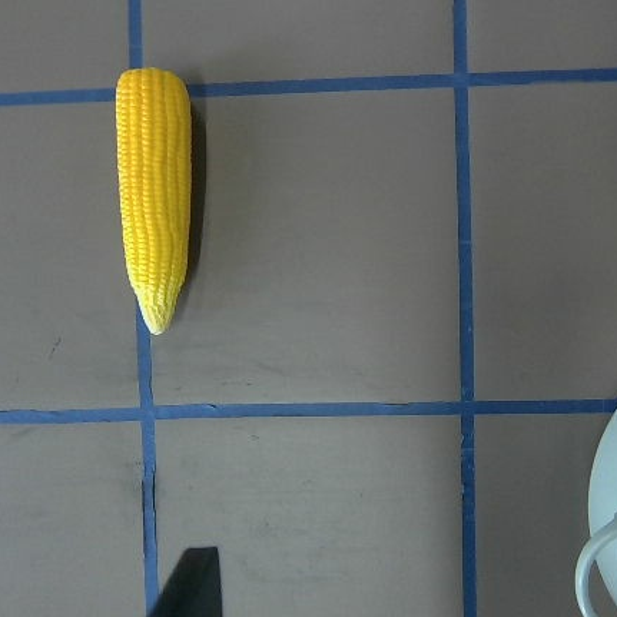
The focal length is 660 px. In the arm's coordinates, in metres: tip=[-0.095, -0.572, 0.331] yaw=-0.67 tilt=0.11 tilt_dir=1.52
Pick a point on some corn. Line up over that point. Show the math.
Corn: at (155, 191)
Going straight down, the gripper lands at: (410, 390)
Error right in the picture ≈ -0.173 m
Error up in the picture ≈ 0.141 m
Picture right, in the arm's axes = (cos(yaw), sin(yaw)) = (cos(-0.67), sin(-0.67)) = (0.784, -0.621)
Picture up, in the arm's axes = (-sin(yaw), cos(yaw)) = (0.621, 0.784)
Move = error right × picture right + error up × picture up = -0.173 × (0.784, -0.621) + 0.141 × (0.621, 0.784) = (-0.048, 0.218) m
Target = tip + move = (-0.095, -0.572) + (-0.048, 0.218) = (-0.143, -0.354) m
Distance to move = √((-0.048)² + 0.218²) = 0.223 m
Lined up before the move (within 0.02 m)? 0.223 ≥ 0.02, so no
